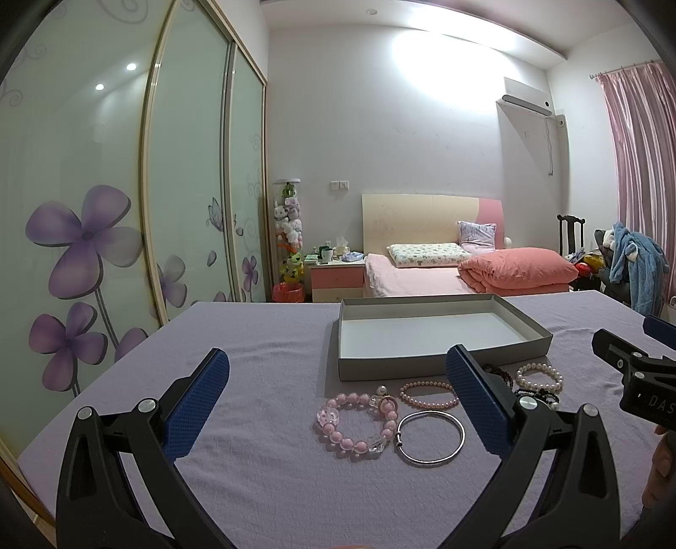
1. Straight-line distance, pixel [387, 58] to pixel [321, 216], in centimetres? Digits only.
184.4
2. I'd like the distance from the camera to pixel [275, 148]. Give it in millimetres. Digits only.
2207
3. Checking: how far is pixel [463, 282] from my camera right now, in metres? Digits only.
1.611
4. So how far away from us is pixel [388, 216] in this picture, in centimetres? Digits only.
229.4
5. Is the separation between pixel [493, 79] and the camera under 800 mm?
No.
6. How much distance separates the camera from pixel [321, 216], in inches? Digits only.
93.1
